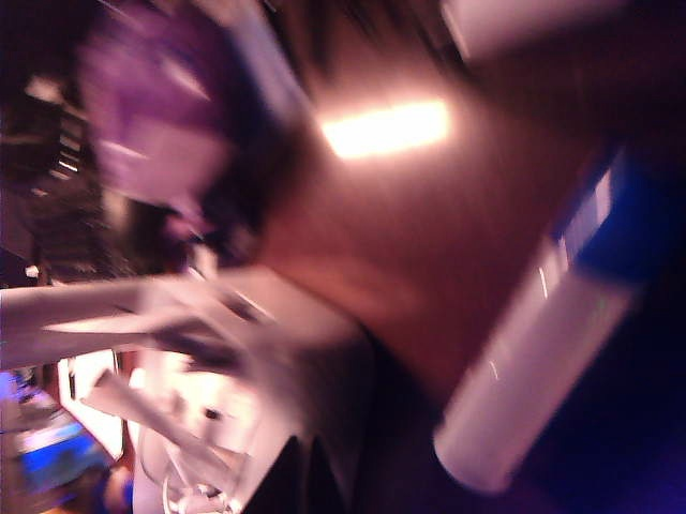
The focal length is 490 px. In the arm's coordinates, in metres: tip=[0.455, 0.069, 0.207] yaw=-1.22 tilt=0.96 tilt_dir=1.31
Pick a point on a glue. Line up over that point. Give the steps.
Glue: at (536, 375)
Spot straight below the gripper: (592, 351)
Gap right in the image ≈ -0.017 m
Gap up in the image ≈ -0.012 m
Image right, in the arm's axes = (cos(yaw), sin(yaw)) = (cos(-1.22), sin(-1.22)) = (0.344, -0.939)
Image up, in the arm's axes = (-sin(yaw), cos(yaw)) = (0.939, 0.344)
Move = gap right × image right + gap up × image up = -0.017 × (0.344, -0.939) + (-0.012) × (0.939, 0.344) = (-0.017, 0.012) m
New position = tip + move = (0.455, 0.069) + (-0.017, 0.012) = (0.438, 0.081) m
Length of the move = √((-0.017)² + 0.012²) = 0.021 m
Lined up before moving (within 0.02 m)? 0.021 ≥ 0.02, so no
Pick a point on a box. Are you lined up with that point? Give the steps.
Box: at (322, 365)
Spot straight below the gripper: (592, 351)
Gap right in the image ≈ -0.135 m
Gap up in the image ≈ -0.034 m
Image right, in the arm's axes = (cos(yaw), sin(yaw)) = (cos(-1.22), sin(-1.22)) = (0.344, -0.939)
Image up, in the arm's axes = (-sin(yaw), cos(yaw)) = (0.939, 0.344)
Move = gap right × image right + gap up × image up = -0.135 × (0.344, -0.939) + (-0.034) × (0.939, 0.344) = (-0.078, 0.115) m
New position = tip + move = (0.455, 0.069) + (-0.078, 0.115) = (0.377, 0.184) m
Length of the move = √((-0.078)² + 0.115²) = 0.139 m
Lined up (within 0.02 m)? 0.139 ≥ 0.02, so no
